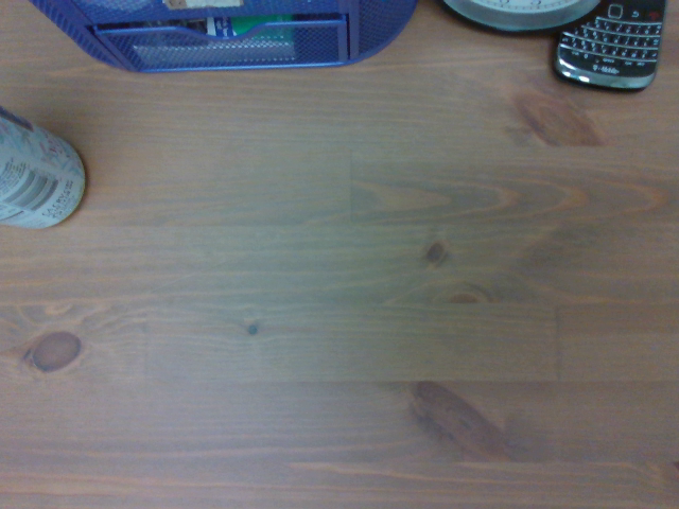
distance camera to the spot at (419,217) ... 39.1 cm
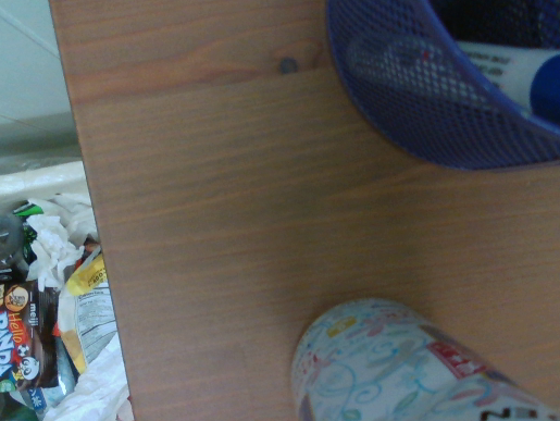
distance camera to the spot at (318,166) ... 25.1 cm
